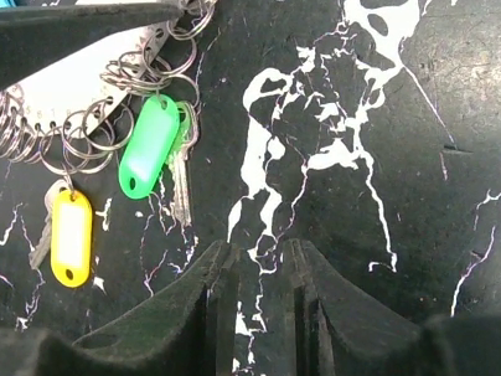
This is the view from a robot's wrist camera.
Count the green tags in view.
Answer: One
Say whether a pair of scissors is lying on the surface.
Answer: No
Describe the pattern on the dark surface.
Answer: White marble-like veins
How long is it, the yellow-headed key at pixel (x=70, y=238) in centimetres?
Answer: Approximately 4.8 cm
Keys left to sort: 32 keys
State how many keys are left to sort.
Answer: 32 keys
